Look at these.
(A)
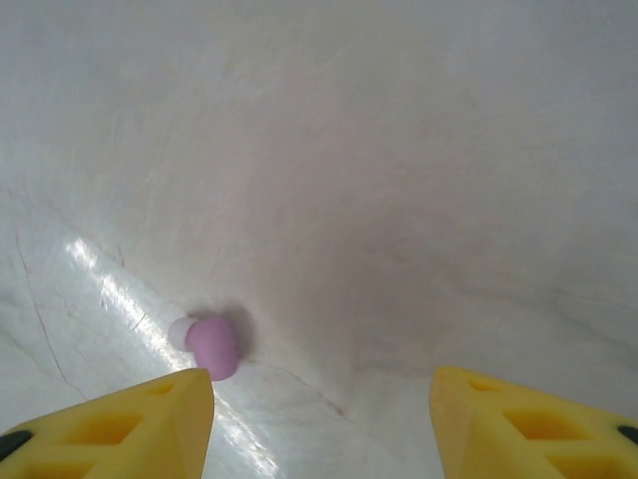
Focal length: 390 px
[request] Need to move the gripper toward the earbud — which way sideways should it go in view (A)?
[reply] left
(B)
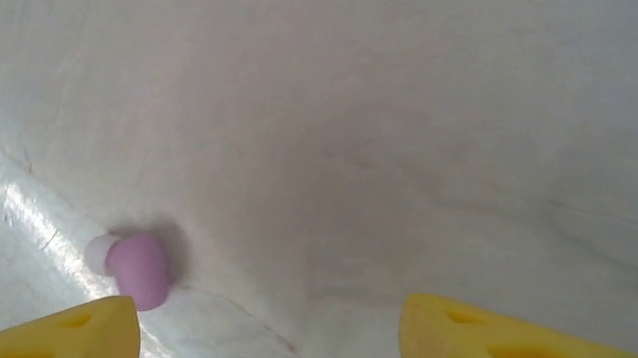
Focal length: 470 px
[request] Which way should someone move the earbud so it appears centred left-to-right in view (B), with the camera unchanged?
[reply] right
